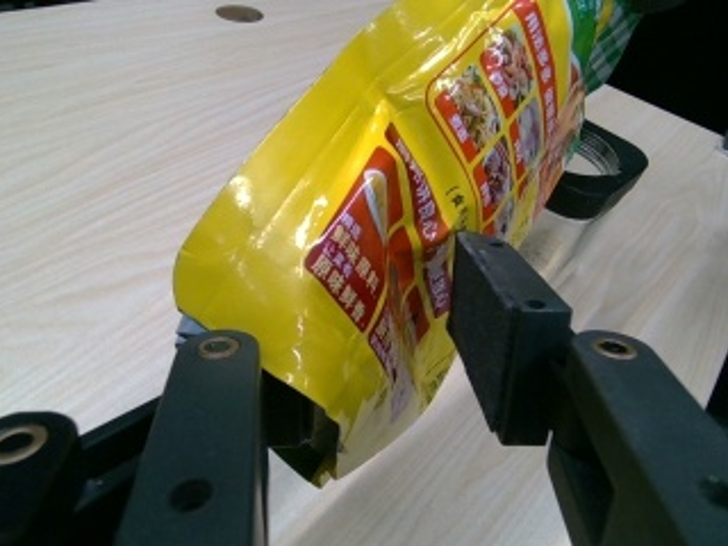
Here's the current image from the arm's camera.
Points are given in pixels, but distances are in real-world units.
[request] What is the Euclidean distance between the point at <199, 98> and the point at <351, 424>?
[reply] approximately 347 mm
[request] please estimate depth for the point at <69, 203>
[reply] approximately 273 mm
[request] Find out if the point at <242, 274> is farther than 40 mm from the camera
Reply YES or NO.
[reply] YES
[request] From the camera's point of view, is the point at <230, 340> or the point at <351, 424> farther away?
[reply] the point at <351, 424>
